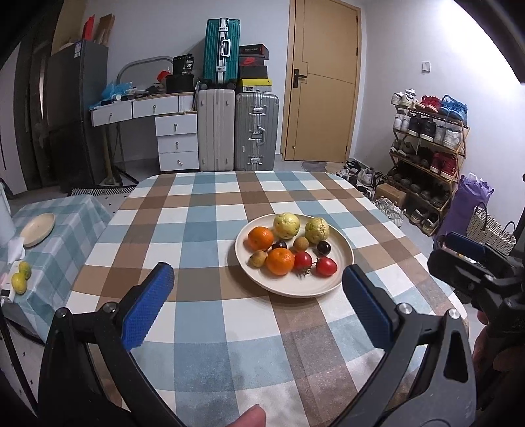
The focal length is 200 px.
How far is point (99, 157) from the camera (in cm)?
148.5
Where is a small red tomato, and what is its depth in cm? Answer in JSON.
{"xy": [325, 266], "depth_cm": 28.6}
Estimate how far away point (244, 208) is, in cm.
46.8
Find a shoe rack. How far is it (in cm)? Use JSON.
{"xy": [416, 141], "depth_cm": 125.1}
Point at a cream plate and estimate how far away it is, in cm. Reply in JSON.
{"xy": [290, 285], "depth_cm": 28.0}
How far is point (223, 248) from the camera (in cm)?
34.8
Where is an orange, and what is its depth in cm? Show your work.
Location: (279, 261)
Endpoints: (266, 261), (293, 261)
Size in pixels = 293 - 266 = 27 px
True size ≈ 4.1 cm
Distance from the camera = focal length * true size / size in pixels = 200 * 4.1 / 27 = 30.4 cm
